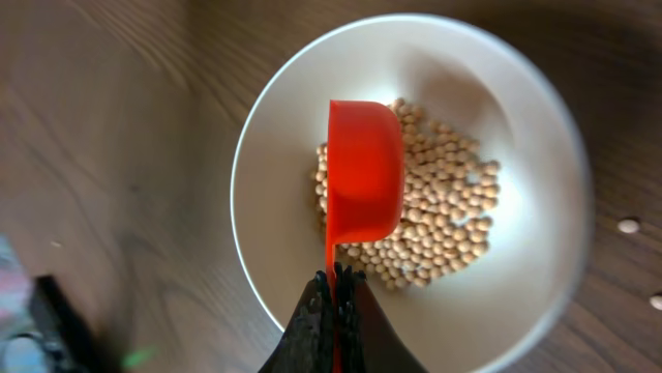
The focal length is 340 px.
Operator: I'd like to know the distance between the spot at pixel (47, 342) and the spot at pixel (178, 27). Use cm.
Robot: 47.0 centimetres
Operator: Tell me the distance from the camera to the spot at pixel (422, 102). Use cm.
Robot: 19.9 centimetres
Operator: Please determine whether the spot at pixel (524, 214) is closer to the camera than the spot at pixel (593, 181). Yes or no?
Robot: yes
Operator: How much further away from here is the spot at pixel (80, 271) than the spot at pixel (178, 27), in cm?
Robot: 10.3 centimetres
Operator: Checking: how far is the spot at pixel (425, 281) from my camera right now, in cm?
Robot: 20.0 centimetres
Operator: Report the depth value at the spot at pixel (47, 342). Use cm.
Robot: 47.0 centimetres
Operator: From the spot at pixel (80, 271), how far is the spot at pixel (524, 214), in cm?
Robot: 57.2 centimetres
